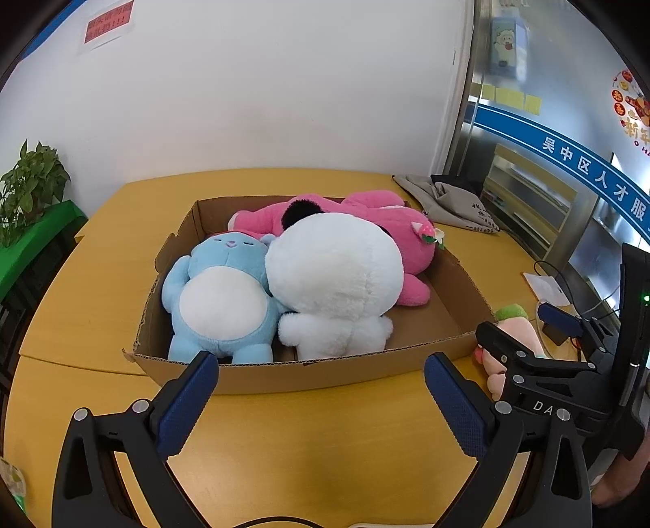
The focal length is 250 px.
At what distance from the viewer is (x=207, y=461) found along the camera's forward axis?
0.193 m

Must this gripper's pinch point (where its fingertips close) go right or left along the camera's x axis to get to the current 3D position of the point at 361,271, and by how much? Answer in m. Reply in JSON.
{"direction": "right", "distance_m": 0.039}

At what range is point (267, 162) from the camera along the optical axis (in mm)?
852

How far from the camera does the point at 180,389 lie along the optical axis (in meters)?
0.078

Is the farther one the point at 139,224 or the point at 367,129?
the point at 367,129

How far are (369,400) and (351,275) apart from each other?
159 millimetres

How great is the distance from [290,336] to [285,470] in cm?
15.1

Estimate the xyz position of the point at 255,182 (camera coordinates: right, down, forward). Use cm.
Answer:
(-21.3, -30.6, 73.8)

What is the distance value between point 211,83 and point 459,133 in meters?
1.019

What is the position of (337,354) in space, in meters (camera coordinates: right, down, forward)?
(0.017, 0.082, 0.261)

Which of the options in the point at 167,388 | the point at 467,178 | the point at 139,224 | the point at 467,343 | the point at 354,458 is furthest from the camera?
the point at 467,178

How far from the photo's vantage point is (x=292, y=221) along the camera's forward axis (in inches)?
12.32

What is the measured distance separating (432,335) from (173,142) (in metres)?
0.987

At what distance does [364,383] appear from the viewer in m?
0.294

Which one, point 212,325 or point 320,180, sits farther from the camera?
point 320,180

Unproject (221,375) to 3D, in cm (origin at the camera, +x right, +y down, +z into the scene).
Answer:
(-9.6, 9.1, 21.1)

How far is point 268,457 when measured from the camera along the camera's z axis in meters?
0.210

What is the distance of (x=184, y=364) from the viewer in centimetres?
19.0

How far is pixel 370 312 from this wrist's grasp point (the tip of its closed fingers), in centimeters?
13.5

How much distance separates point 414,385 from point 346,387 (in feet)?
0.309

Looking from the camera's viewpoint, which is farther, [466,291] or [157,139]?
[157,139]

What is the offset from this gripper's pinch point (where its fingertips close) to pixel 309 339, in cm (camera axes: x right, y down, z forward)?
(-1.3, 3.0, 12.9)

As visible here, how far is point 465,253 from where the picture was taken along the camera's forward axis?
57.2cm

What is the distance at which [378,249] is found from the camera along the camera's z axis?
0.867ft

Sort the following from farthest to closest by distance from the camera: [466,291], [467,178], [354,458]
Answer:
[467,178] > [466,291] > [354,458]

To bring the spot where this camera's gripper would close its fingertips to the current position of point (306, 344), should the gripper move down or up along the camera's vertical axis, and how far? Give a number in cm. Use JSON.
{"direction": "down", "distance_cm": 3.5}

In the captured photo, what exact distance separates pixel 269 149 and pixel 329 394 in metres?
0.843
